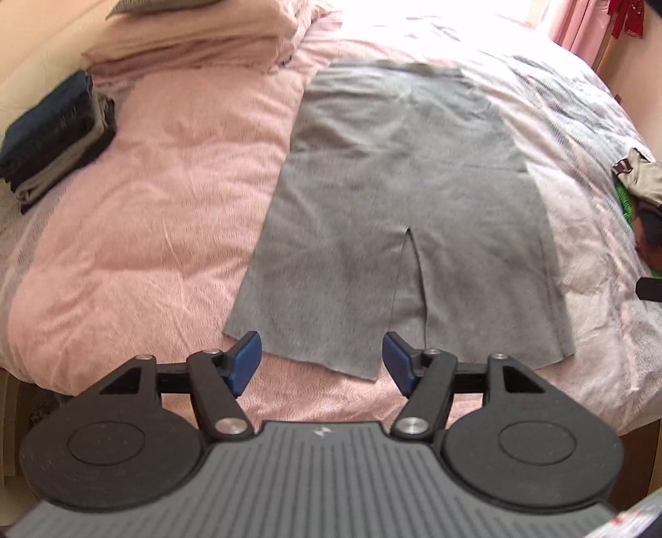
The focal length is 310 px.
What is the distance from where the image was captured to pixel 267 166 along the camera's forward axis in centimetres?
49.6

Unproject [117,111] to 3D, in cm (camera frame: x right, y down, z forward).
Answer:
(-54.7, -39.5, 61.4)

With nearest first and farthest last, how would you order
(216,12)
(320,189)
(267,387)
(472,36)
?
(267,387), (320,189), (216,12), (472,36)

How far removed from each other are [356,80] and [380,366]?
589 mm

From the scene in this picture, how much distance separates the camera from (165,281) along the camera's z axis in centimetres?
37.9

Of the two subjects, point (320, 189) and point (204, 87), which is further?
point (204, 87)

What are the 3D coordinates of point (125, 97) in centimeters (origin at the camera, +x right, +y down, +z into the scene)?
(-54.8, -45.2, 63.3)

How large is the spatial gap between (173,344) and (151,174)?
0.348 metres

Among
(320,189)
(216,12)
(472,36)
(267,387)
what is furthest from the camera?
(472,36)

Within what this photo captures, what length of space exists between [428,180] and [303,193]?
20.2cm

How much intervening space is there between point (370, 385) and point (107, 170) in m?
0.637

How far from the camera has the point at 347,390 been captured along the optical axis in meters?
0.312

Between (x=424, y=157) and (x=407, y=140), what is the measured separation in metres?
0.051

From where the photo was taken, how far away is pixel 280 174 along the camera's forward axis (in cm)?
48.7

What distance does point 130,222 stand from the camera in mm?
425

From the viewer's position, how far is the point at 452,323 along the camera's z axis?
344mm

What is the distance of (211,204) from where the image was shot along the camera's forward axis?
434 millimetres

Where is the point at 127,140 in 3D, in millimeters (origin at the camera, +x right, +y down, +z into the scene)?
(-442, -270, 554)

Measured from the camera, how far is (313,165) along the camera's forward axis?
1.615 ft

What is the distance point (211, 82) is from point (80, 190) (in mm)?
400

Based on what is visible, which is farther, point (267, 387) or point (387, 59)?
point (387, 59)

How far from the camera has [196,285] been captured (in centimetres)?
37.7

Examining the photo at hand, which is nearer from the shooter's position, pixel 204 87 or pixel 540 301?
pixel 540 301
